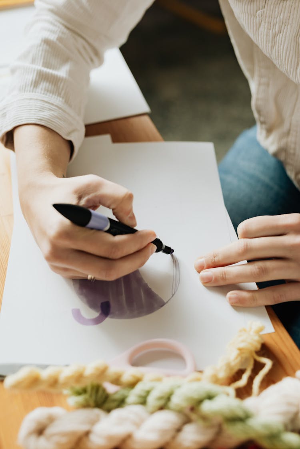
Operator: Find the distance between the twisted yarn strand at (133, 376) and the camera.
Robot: Somewhere near 50.7 cm.
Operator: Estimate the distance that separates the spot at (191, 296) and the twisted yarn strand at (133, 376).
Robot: Roughly 11.6 cm in a straight line.
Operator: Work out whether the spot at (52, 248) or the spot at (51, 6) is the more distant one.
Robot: The spot at (51, 6), I'd say.
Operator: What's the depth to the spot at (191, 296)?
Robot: Estimated at 59.3 cm.
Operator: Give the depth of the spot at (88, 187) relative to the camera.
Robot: It's roughly 58.1 cm from the lens.
